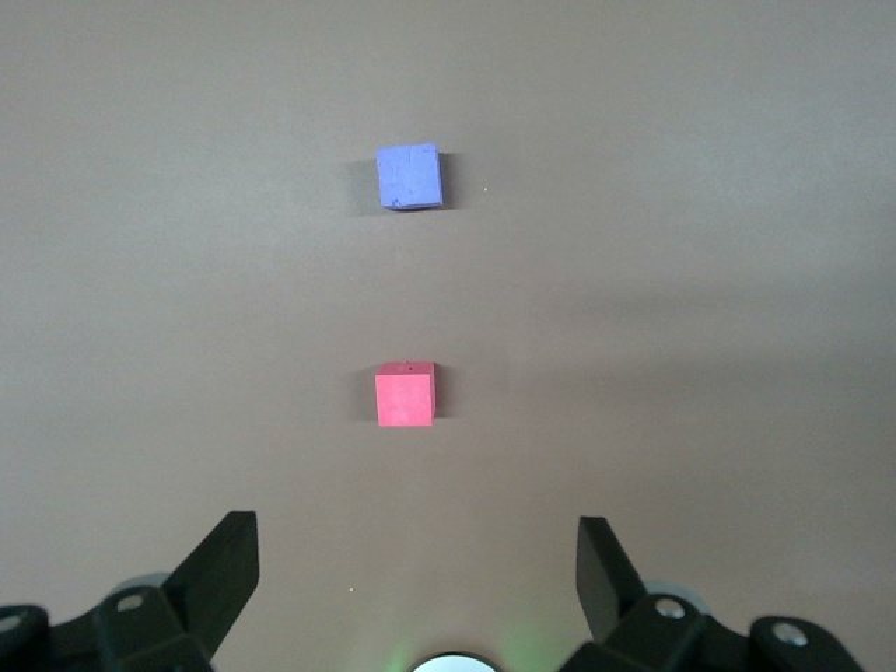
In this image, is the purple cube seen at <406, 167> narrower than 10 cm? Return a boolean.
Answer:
True
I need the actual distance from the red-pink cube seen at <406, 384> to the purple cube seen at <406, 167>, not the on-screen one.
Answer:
22.9 cm
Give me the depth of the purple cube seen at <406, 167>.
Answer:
55.2 cm or so.
